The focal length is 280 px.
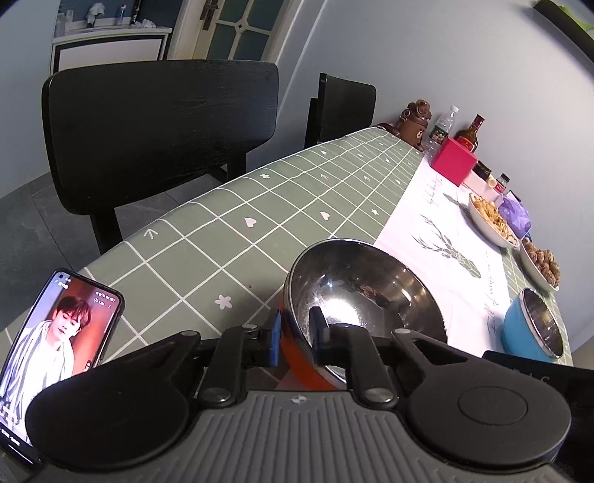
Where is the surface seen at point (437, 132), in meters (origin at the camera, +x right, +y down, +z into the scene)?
(0.515, -0.426, 0.861)

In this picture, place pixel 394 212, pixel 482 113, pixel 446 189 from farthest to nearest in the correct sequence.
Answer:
pixel 482 113 → pixel 446 189 → pixel 394 212

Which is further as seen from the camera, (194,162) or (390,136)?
(390,136)

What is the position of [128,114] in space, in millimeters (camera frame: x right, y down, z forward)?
(-200, -158, 254)

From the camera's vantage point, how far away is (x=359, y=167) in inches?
20.37

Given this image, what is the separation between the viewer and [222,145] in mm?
423

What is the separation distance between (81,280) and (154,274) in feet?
0.210

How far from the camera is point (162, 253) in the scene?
0.222 meters

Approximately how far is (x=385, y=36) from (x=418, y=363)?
1.171 meters

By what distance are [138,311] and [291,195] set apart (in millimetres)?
240

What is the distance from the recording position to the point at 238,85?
39.0cm

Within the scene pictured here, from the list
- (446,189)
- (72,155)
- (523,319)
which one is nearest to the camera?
(72,155)

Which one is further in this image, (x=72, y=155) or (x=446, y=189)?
(x=446, y=189)

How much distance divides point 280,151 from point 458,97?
0.845m

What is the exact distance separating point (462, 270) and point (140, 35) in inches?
70.38

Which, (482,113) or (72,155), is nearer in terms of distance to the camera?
(72,155)

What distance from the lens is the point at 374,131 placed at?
2.650ft

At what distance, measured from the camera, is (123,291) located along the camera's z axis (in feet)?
0.600

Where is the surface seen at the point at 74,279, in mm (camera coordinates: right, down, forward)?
(-172, 23, 160)

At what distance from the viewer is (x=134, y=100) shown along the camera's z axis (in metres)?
0.253

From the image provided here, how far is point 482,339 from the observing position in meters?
0.298

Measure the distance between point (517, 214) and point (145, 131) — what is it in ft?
3.378

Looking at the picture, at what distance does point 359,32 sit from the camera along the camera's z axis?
33.10 inches
